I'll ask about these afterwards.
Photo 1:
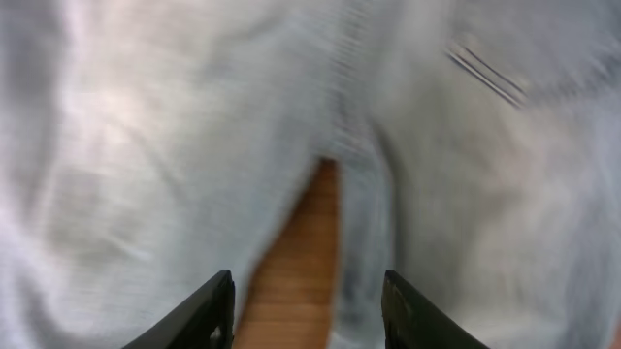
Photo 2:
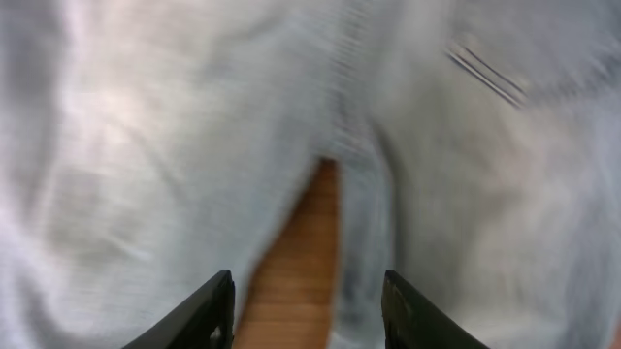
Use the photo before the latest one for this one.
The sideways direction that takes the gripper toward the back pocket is right.
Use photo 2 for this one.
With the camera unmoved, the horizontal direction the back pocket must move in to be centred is left.
